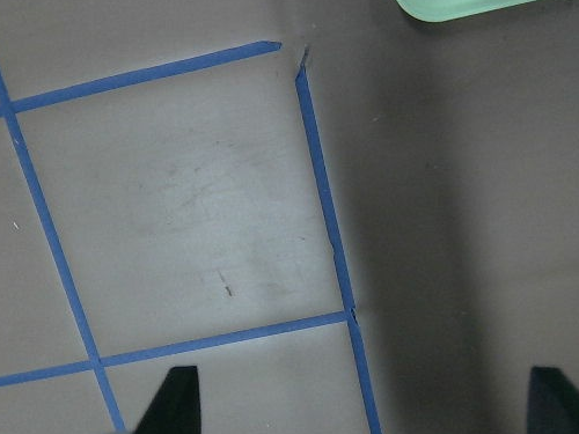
The surface at column 438, row 363 is at a depth of 49 centimeters.
The depth of the surface at column 12, row 36 is 43 centimeters.
The surface at column 12, row 36 and the surface at column 155, row 269 sit about 22 centimeters from each other.
